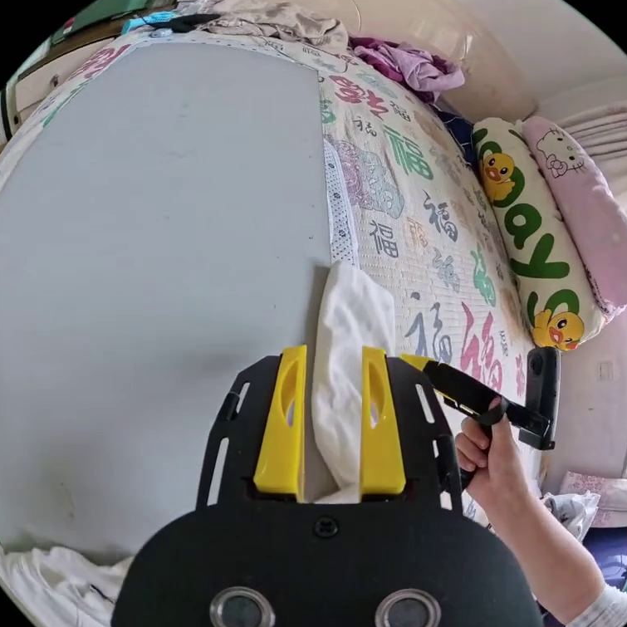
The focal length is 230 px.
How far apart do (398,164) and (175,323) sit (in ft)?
1.547

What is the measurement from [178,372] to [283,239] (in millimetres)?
149

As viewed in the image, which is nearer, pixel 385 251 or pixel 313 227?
pixel 313 227

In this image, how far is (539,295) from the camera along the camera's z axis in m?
0.538

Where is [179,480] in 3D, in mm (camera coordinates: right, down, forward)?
(-101, 116, 125)

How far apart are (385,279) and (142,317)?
0.860ft

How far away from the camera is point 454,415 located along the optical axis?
0.296m

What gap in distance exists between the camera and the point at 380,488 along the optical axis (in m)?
0.052

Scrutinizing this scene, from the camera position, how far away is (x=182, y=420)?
0.462 ft

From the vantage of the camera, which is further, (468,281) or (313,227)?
(468,281)

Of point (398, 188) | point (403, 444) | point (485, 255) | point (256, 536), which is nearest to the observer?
point (256, 536)

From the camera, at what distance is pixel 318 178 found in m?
0.270

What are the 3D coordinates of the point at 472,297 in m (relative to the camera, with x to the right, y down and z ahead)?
(0.323, -0.041, 0.408)

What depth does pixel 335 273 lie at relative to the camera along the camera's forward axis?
9.11 inches

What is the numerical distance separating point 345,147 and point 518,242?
69.3 centimetres

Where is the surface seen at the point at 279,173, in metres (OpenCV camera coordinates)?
(-0.041, -0.160, 0.243)

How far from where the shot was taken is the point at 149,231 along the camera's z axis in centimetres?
16.3

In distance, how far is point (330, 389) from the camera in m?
0.199

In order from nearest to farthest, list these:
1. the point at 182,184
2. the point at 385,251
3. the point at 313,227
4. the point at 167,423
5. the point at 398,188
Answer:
the point at 167,423, the point at 182,184, the point at 313,227, the point at 385,251, the point at 398,188

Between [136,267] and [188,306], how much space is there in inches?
2.16

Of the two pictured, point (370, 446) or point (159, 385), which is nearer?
point (370, 446)

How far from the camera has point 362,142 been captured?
1.183 ft

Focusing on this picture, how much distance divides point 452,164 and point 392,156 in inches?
15.69
